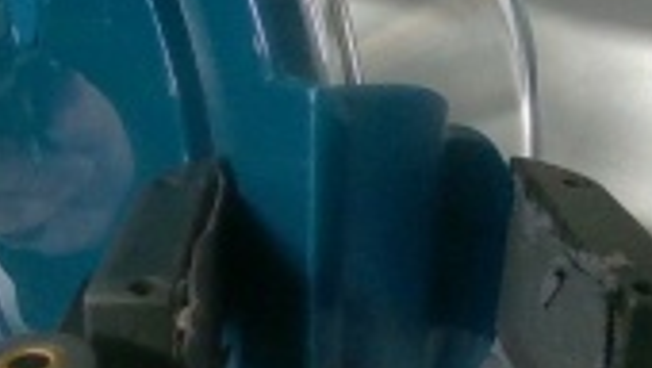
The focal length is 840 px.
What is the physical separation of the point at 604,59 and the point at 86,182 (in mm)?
120

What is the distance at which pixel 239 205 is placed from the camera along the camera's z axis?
0.313 feet

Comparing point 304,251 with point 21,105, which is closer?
point 304,251

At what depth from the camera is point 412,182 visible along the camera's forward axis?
0.300 ft

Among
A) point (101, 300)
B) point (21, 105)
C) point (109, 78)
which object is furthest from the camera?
point (21, 105)

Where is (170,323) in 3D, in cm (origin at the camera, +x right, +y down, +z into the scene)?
(-1.3, 1.2, 6.9)

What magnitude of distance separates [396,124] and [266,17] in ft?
0.059

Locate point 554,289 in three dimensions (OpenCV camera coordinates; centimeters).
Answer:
(2.3, 1.1, 8.6)

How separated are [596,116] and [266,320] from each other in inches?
4.70

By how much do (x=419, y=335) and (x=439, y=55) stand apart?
4.7 centimetres

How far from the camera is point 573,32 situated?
20.6cm

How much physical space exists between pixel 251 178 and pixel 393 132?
0.055 feet

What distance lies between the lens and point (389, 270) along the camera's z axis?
9.2 centimetres

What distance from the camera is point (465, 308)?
105mm

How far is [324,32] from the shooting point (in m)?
0.093

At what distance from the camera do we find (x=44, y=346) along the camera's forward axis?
0.223ft

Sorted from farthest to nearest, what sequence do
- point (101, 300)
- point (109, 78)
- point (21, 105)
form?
point (21, 105)
point (109, 78)
point (101, 300)

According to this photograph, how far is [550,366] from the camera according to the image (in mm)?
87

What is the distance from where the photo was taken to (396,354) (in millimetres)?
95

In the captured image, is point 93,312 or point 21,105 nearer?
point 93,312

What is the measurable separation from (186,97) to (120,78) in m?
0.030

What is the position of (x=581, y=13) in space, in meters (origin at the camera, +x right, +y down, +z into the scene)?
(0.062, -0.042, 0.208)

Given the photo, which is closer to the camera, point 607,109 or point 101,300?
point 101,300
